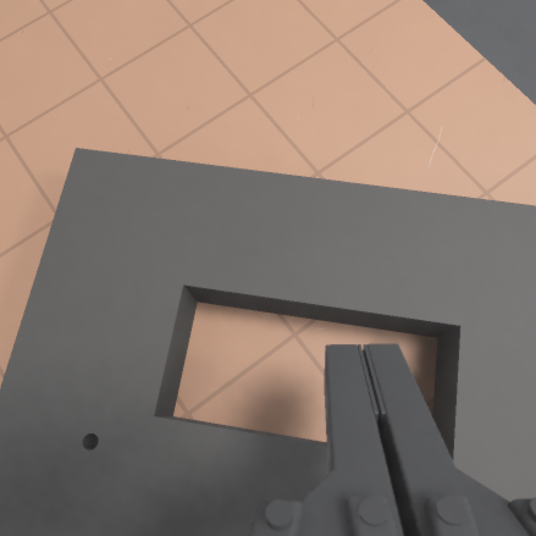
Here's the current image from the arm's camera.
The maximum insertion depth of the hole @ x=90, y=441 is 7 millimetres.
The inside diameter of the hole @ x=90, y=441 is 5 millimetres.
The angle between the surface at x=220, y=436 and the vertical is 90 degrees.
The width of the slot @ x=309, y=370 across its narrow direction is 44 millimetres.
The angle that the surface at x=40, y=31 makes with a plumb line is 90 degrees.
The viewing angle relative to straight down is 19 degrees.
